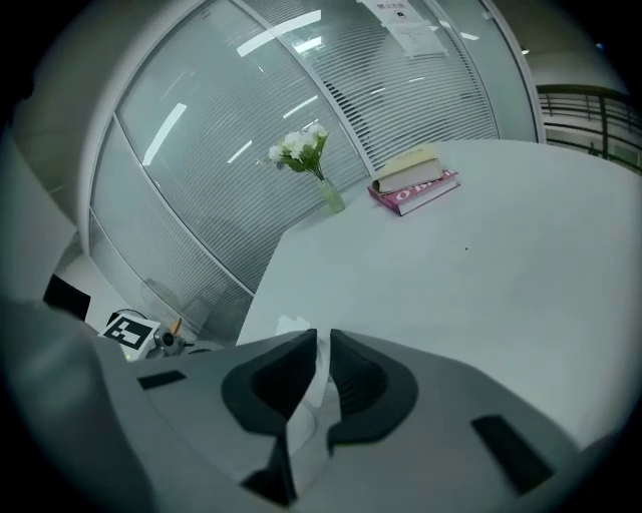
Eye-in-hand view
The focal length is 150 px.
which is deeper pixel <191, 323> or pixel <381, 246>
Pixel <191, 323>
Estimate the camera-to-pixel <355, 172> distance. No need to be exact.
712 mm
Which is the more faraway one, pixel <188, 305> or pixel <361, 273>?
Pixel <188, 305>
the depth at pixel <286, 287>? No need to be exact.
350 mm
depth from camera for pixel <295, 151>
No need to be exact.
367 mm
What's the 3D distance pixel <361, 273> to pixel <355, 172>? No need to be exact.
666 mm
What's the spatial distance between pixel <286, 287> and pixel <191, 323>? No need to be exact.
1859 mm
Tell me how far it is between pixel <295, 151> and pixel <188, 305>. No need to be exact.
1696 mm
